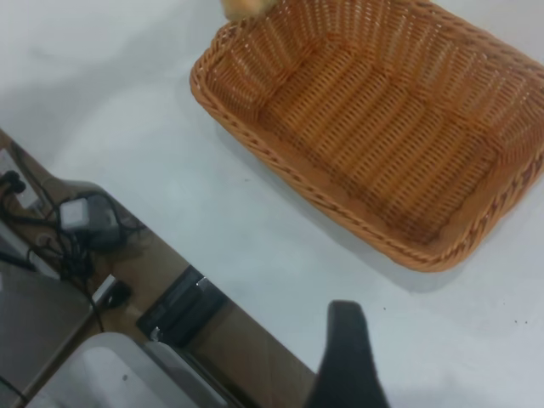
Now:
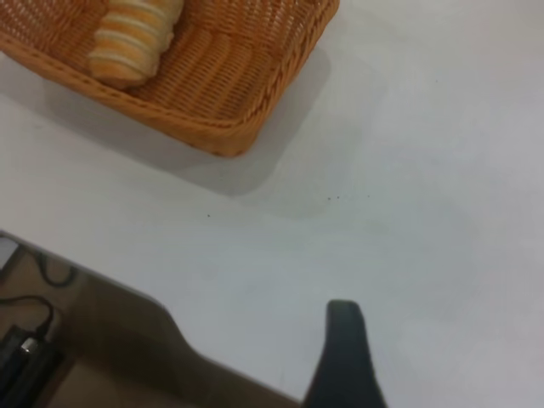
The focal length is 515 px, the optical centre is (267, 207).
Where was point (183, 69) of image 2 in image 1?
[387, 144]
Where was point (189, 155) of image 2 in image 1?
hidden
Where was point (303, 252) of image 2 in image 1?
[475, 372]
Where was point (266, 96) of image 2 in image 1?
[472, 231]
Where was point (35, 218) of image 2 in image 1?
[232, 272]
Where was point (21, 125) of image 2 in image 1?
[231, 176]
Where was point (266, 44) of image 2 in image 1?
[483, 129]
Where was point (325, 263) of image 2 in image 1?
[495, 390]
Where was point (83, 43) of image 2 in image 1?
[296, 102]
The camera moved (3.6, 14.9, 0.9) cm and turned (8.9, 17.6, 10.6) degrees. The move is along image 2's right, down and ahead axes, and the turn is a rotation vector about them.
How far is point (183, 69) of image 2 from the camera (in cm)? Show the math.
Match in image 1: (387, 144)
Lens distortion: small
Without the rotation = (387, 144) rotated by (-8.9, -17.6, -10.6) degrees = (221, 219)
Shift in y = 219 - 69 = 150 px
Pixels from centre = 219 - 207 = 12 px
Depth = (focal length * move down - pixels from centre * move ahead) / shift = (515 * 14.9 - 12 * 0.9) / 150 = (7673.5 - 10.8) / 150 = 7662.7 / 150 = 51.1 cm
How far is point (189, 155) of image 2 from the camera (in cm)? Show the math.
Match in image 1: hidden, so can't triangulate
Depth ≈ 48.2 cm
